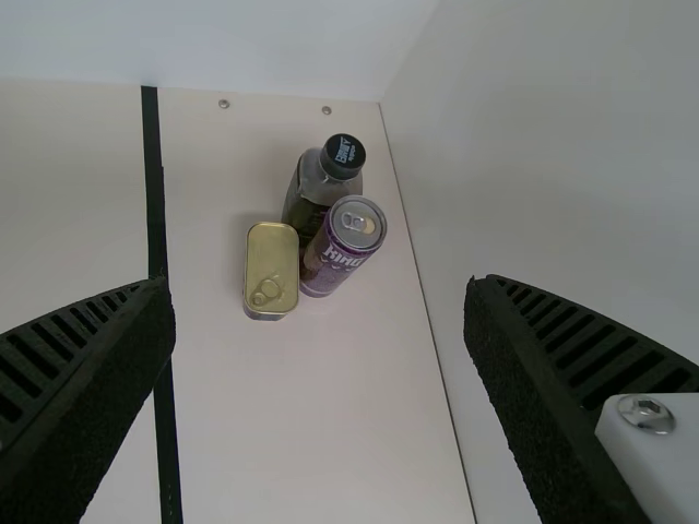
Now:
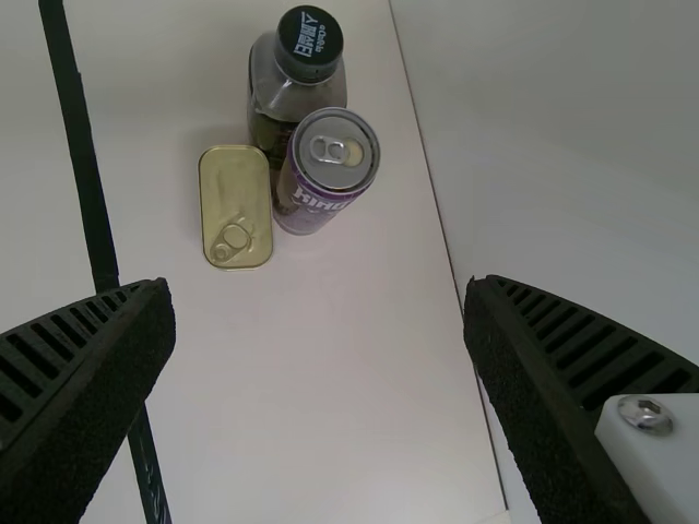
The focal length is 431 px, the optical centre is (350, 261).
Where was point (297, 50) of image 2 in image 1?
[337, 158]
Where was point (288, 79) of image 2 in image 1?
[327, 176]
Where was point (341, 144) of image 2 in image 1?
[361, 219]
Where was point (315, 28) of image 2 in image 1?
[348, 147]
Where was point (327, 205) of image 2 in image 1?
[348, 260]
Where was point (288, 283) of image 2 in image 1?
[303, 335]
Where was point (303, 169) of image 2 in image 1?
[335, 232]
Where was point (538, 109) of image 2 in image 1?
[494, 209]
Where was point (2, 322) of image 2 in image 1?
hidden
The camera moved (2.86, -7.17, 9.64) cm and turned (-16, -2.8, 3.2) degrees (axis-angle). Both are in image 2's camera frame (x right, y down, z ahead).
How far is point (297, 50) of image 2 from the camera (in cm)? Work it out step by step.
In image 1: (337, 158)
Lens distortion: small
With the camera's turn undone = (337, 158) rotated by (16, 2.8, -3.2) degrees = (348, 18)
Shift in x = 348 - 297 = 51 px
Pixels from centre = 348 - 350 = -2 px
Depth = (focal length · move right - pixels from centre · move ahead) / shift = (431 · 2.86 - (-2) · 9.64) / 51 = (1232.66 - (-19.28)) / 51 = 1251.94 / 51 = 24.5 cm
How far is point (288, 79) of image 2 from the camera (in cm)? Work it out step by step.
In image 1: (327, 176)
Lens distortion: small
With the camera's turn undone = (327, 176) rotated by (16, 2.8, -3.2) degrees = (338, 41)
Shift in x = 338 - 288 = 50 px
Pixels from centre = 338 - 350 = -12 px
Depth = (focal length · move right - pixels from centre · move ahead) / shift = (431 · 2.86 - (-12) · 9.64) / 50 = (1232.66 - (-115.68)) / 50 = 1348.34 / 50 = 27.0 cm
